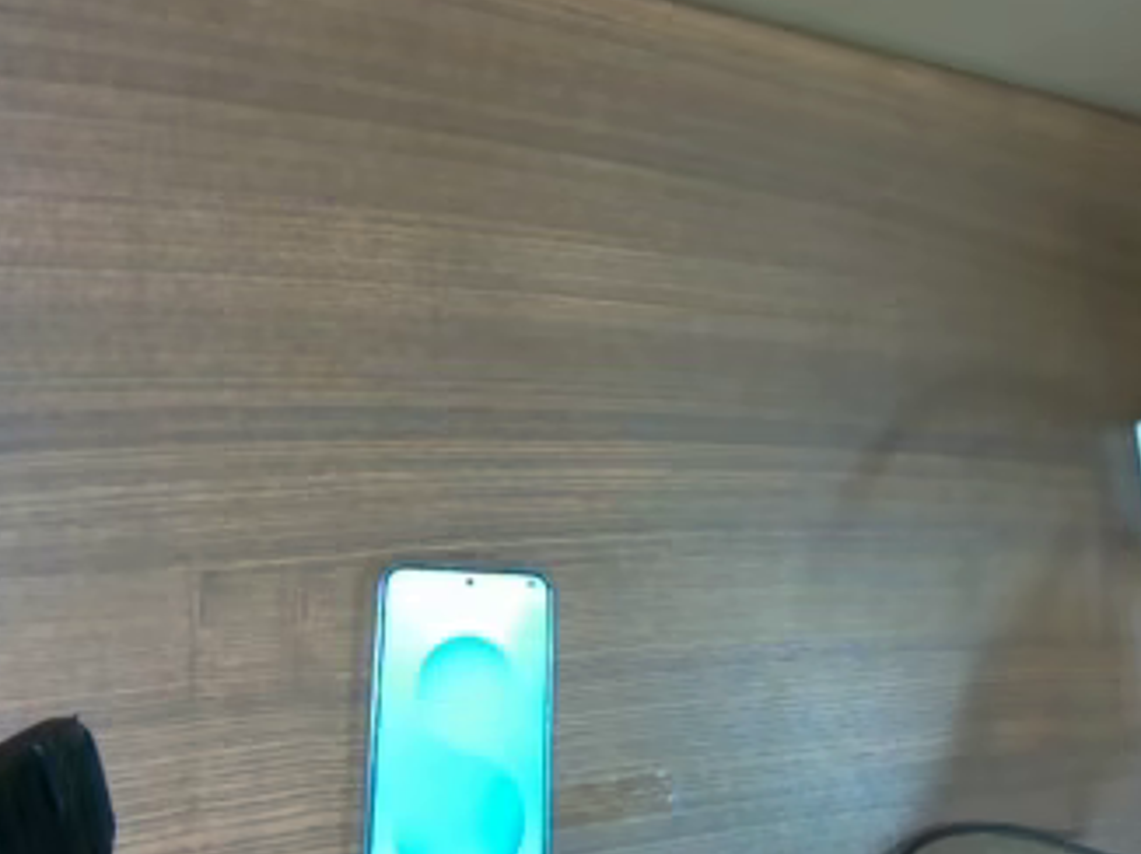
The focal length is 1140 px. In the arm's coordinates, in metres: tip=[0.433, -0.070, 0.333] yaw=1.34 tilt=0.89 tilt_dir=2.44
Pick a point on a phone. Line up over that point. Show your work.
Phone: at (467, 621)
Going straight down, the gripper lands at: (169, 750)
Error right in the image: about 0.102 m
Error up in the image: about 0.050 m
Image right, in the arm's axes = (cos(yaw), sin(yaw)) = (cos(1.34), sin(1.34)) = (0.229, 0.973)
Image up, in the arm's axes = (-sin(yaw), cos(yaw)) = (-0.973, 0.229)
Move = error right * image right + error up * image up = 0.102 * (0.229, 0.973) + 0.050 * (-0.973, 0.229) = (-0.025, 0.111) m
New position = tip + move = (0.433, -0.070) + (-0.025, 0.111) = (0.408, 0.041) m
Length of the move = sqrt((-0.025)^2 + 0.111^2) = 0.114 m
Lined up already (within 0.02 m)? 0.114 >= 0.02, so no
